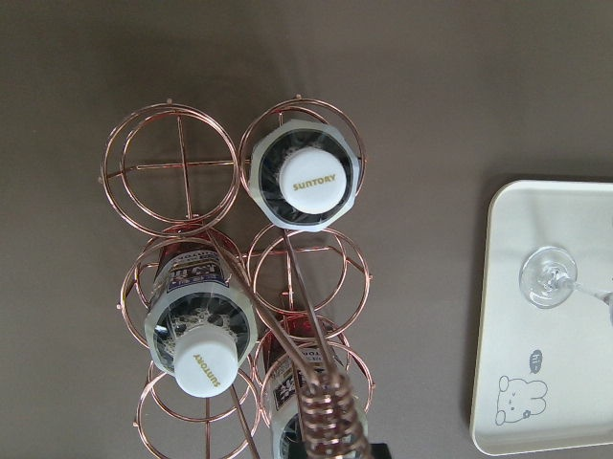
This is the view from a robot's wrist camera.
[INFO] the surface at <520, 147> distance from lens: 0.46 metres
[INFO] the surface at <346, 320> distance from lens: 0.45 metres
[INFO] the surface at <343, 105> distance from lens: 0.42 metres
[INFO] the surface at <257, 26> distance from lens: 0.40 metres
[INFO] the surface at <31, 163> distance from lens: 0.38 metres
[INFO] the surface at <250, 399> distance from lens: 0.45 metres
